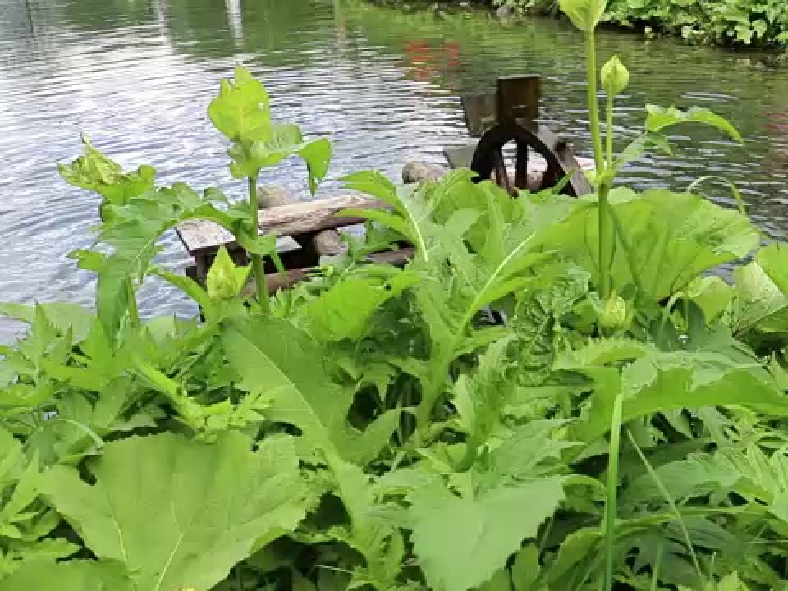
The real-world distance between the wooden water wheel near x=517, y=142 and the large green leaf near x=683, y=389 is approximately 1.91 m.
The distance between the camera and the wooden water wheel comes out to 3.40 m.
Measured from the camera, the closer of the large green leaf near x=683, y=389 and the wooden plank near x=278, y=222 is the large green leaf.
